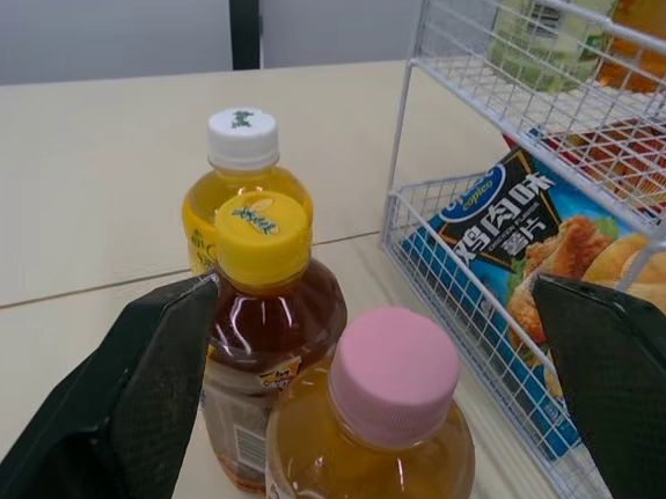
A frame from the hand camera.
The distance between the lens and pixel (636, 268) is 163 mm.
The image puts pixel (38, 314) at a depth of 307 mm.
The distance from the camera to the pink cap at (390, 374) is 98 mm.
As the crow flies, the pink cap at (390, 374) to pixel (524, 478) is 206 mm.
